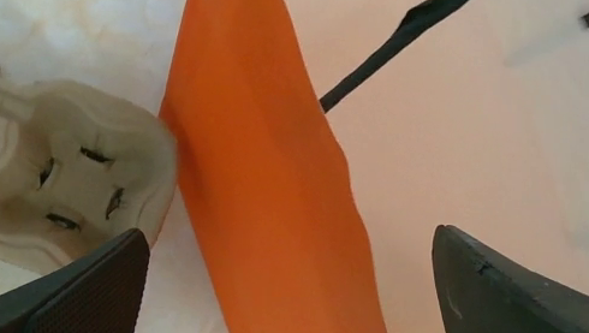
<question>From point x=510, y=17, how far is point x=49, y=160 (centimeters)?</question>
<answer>Roughly 43 cm</answer>
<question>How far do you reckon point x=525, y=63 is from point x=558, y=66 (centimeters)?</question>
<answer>Roughly 4 cm</answer>
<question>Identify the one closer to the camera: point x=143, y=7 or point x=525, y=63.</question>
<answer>Point x=143, y=7</answer>
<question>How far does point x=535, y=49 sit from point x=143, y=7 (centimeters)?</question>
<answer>Roughly 37 cm</answer>
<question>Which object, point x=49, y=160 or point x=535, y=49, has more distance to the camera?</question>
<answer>Point x=535, y=49</answer>
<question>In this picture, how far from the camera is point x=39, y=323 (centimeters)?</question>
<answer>Roughly 8 cm</answer>
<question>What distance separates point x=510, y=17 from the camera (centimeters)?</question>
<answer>Roughly 51 cm</answer>
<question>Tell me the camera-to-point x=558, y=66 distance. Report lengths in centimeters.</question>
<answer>Roughly 52 cm</answer>
